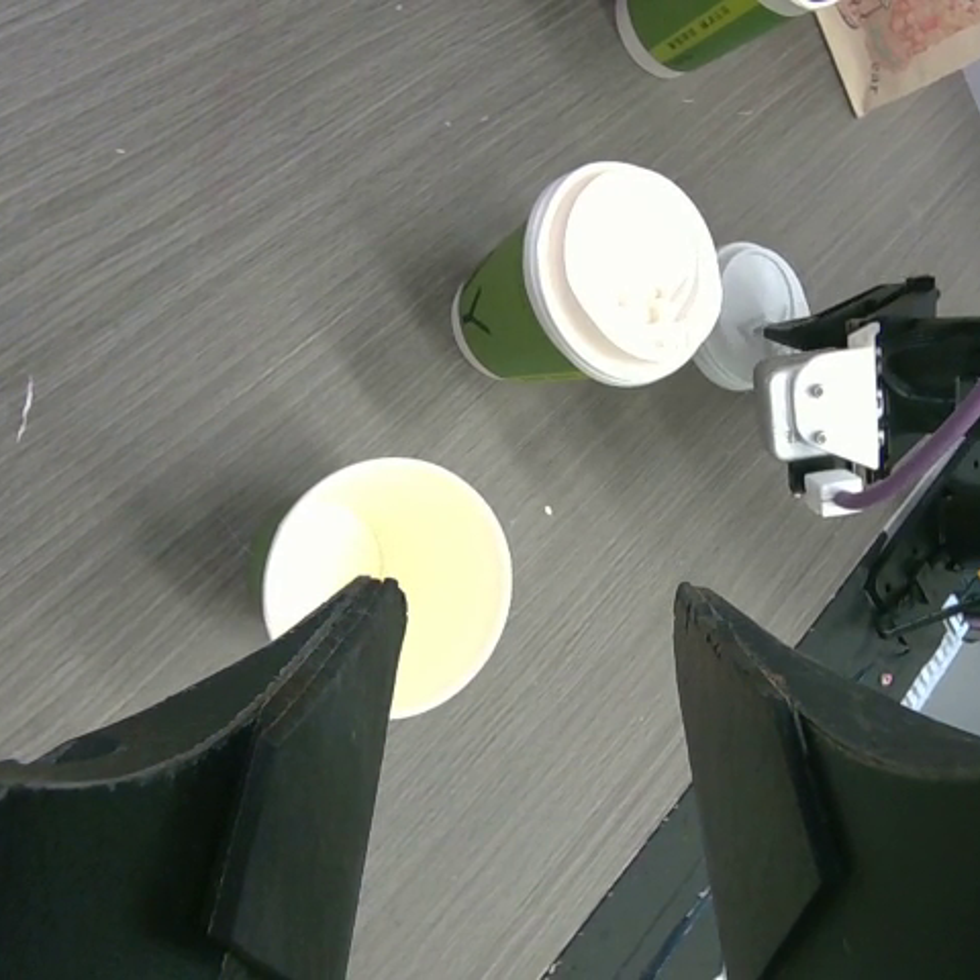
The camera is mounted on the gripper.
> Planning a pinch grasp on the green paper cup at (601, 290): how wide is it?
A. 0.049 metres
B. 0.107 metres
B. 0.107 metres
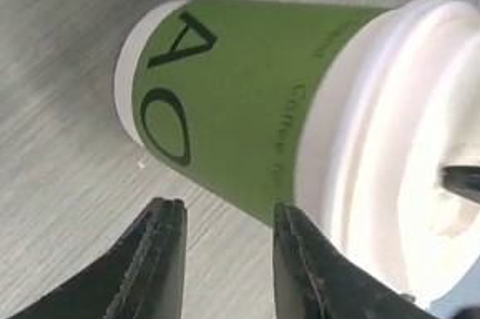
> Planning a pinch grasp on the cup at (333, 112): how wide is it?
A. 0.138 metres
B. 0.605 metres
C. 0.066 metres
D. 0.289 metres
C. 0.066 metres
